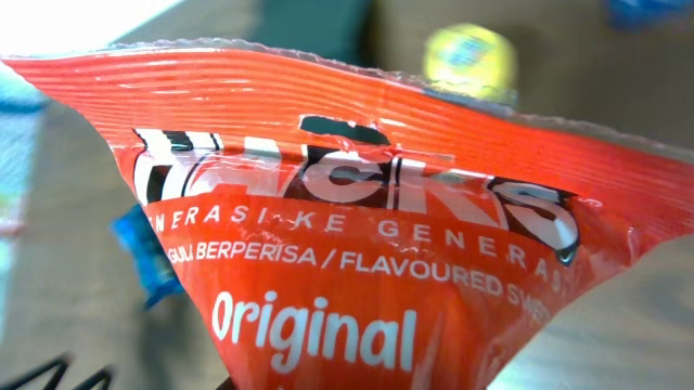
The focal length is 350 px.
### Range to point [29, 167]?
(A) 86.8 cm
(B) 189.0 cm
(A) 86.8 cm

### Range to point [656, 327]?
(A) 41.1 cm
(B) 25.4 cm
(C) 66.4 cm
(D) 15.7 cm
(B) 25.4 cm

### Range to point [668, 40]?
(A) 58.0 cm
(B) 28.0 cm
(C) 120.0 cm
(B) 28.0 cm

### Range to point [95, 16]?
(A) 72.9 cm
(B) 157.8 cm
(A) 72.9 cm

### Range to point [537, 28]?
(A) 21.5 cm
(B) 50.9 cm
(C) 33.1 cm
(C) 33.1 cm

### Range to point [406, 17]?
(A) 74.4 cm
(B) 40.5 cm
(B) 40.5 cm

